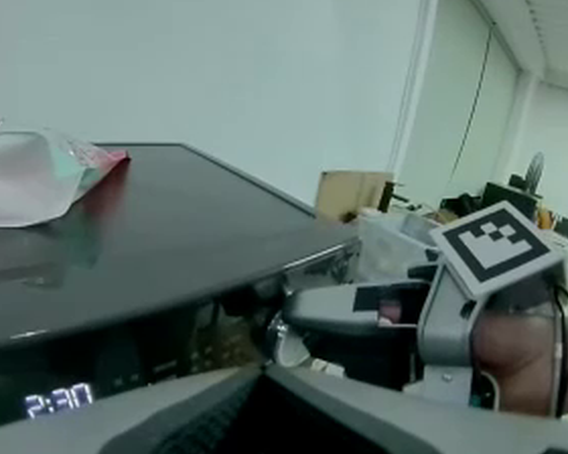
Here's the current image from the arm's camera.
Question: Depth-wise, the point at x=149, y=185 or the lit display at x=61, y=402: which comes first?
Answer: It looks like the lit display at x=61, y=402 is nearer.

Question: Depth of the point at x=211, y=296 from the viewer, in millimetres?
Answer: 184 mm.

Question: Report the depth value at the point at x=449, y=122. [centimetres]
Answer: Roughly 250.6 cm from the viewpoint.

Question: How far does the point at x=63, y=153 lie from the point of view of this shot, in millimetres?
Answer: It's roughly 201 mm from the lens.

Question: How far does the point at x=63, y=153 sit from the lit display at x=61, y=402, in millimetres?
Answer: 181 mm

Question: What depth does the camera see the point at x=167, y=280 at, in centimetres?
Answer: About 18.4 cm.

